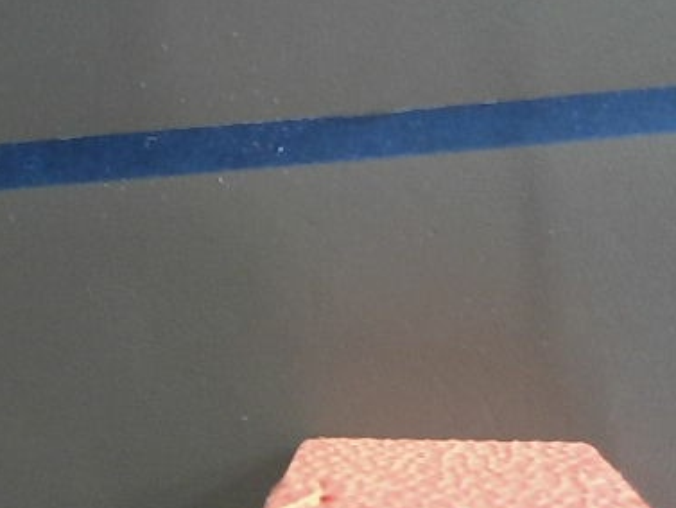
does point (587, 139) exceed 8.4 cm in distance from the camera
Yes.

Point (216, 327) — depth, in cm?
17.8

Find the distance between point (537, 26) and point (216, 327). Report lengths in cm.
9.3

Determine whether point (51, 498) is positioned at a distance of less than 8.8 cm from the camera.
No.

Estimate the distance between the camera and point (108, 451). Report lengths in cm.
18.0

Could you estimate how far point (537, 26) is from the camera, in cm?
17.2

Depth to point (502, 223), please. Report lengths in cm.
17.3

